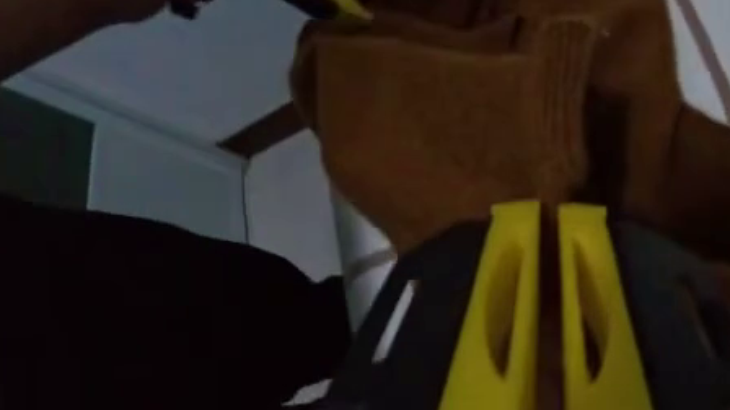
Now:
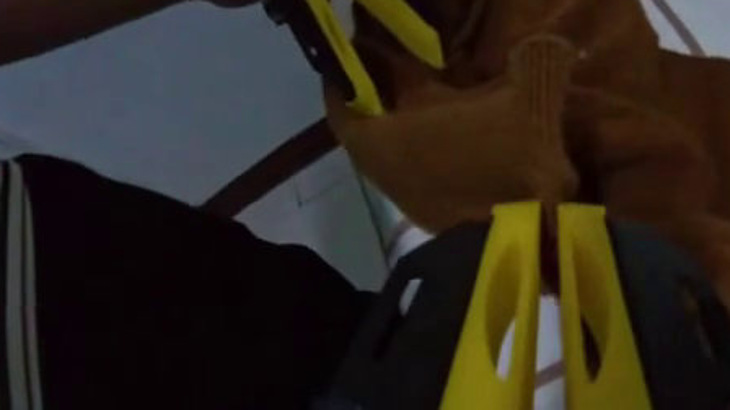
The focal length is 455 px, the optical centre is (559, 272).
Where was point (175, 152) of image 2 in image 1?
[197, 89]
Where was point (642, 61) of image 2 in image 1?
[659, 117]
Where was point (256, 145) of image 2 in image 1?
[282, 88]
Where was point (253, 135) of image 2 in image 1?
[279, 79]
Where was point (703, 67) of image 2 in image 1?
out of view
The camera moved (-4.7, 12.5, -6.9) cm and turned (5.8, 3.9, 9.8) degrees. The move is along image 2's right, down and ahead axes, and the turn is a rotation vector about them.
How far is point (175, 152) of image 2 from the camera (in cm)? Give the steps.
Same point in image 1: (197, 89)
Lens distortion: too large to triangulate
Estimated depth ≈ 111.1 cm
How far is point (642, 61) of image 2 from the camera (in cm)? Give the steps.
Same point in image 1: (659, 117)
Lens distortion: too large to triangulate
Estimated depth ≈ 44.1 cm
